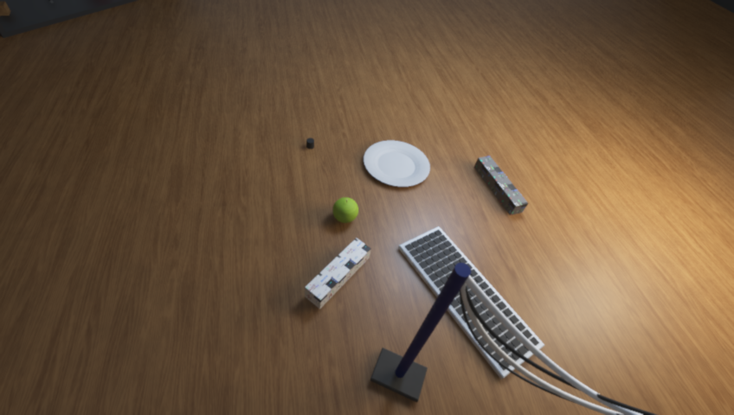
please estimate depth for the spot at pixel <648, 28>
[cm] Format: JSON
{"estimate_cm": 217.4}
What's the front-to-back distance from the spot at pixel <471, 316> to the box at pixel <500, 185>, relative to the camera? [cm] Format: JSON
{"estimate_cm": 58.0}
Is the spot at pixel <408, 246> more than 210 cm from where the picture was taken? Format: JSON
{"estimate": false}
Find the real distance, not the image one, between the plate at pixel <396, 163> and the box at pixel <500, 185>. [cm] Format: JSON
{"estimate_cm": 30.5}
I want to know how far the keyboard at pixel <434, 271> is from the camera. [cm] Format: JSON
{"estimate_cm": 87.7}
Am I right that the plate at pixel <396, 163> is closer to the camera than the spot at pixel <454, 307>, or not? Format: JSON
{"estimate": false}
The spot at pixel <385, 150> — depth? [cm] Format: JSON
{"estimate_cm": 115.2}
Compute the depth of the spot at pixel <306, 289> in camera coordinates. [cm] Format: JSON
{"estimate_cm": 77.7}
